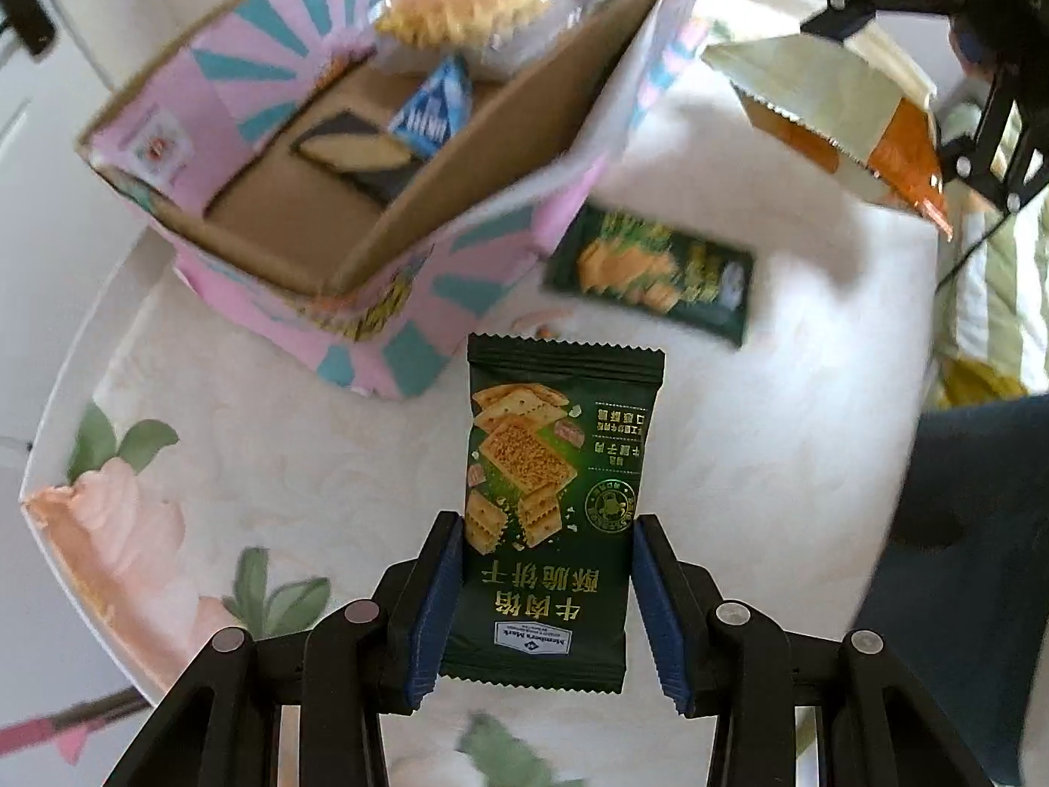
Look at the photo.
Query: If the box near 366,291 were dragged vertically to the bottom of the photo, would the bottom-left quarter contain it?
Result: Yes.
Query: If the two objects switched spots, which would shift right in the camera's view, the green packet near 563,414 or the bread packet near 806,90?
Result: The green packet.
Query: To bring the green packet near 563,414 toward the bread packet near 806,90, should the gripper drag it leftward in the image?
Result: No.
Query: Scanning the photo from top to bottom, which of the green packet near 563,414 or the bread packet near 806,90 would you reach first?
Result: The bread packet.
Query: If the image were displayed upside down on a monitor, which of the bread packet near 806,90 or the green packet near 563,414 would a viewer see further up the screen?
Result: The green packet.
